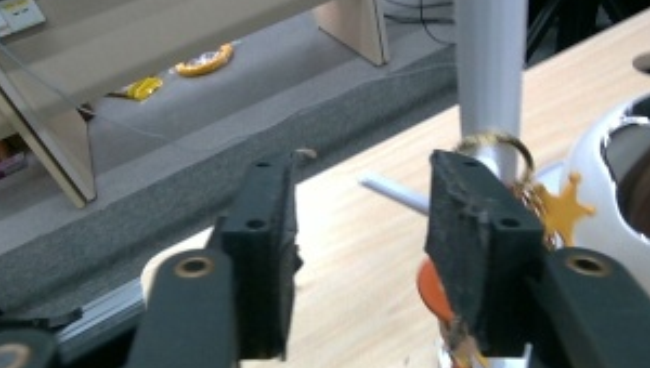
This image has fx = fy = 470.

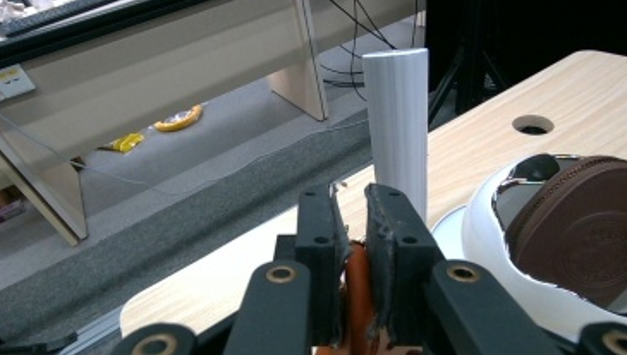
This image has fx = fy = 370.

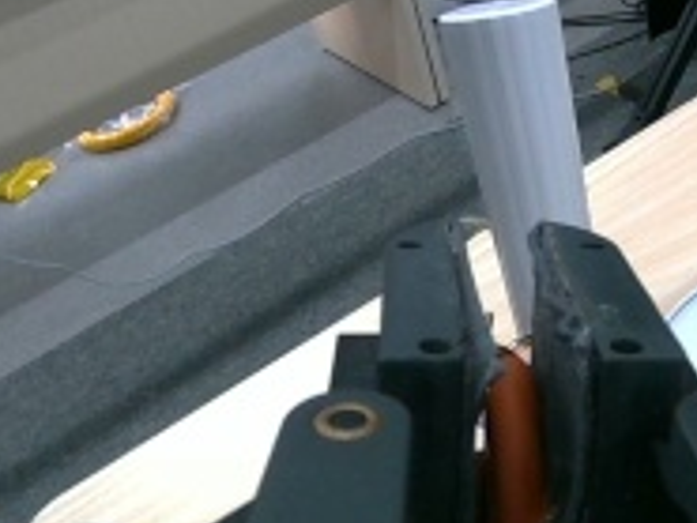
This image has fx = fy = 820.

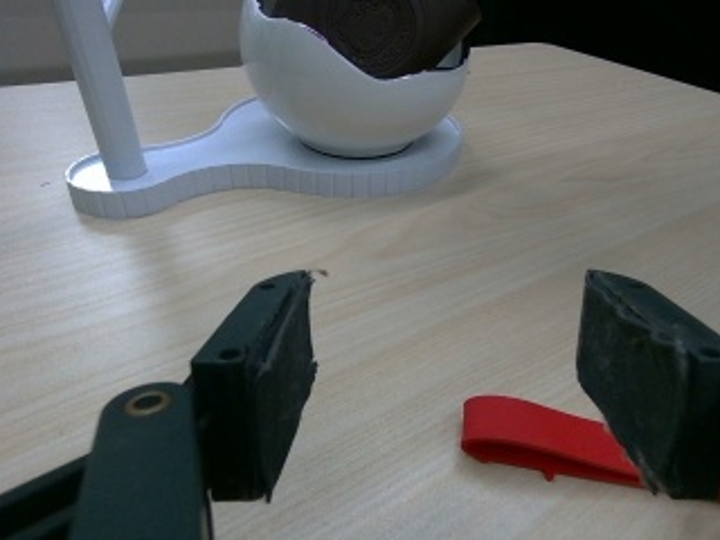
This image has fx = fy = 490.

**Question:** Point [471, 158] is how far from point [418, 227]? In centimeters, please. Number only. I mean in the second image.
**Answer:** 42.6

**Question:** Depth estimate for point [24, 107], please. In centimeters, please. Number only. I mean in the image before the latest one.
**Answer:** 154.5

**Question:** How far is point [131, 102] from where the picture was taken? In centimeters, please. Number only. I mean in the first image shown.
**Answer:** 209.0

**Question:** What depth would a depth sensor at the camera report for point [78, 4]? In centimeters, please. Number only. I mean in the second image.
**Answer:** 130.9

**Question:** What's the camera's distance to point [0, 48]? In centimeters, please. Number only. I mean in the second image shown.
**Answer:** 78.6

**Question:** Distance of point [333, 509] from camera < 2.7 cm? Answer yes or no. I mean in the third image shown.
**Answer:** no

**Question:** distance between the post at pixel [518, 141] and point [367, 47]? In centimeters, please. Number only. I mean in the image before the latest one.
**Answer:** 191.3

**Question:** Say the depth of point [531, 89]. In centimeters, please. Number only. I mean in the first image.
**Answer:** 49.4

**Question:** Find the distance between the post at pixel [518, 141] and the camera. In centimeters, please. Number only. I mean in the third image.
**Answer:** 14.0

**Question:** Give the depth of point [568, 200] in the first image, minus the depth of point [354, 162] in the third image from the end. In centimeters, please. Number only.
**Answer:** -143.3

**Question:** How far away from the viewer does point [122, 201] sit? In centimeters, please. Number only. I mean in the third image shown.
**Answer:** 198.7

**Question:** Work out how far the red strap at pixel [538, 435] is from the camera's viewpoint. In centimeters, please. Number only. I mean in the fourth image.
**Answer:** 14.3

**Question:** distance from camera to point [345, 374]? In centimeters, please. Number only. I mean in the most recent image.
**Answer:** 17.9

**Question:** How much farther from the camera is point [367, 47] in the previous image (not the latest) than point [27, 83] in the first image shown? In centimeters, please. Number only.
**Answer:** 59.1

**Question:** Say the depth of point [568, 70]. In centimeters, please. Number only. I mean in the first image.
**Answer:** 50.5

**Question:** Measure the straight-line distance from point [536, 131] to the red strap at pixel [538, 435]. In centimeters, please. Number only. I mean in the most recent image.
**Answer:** 31.4

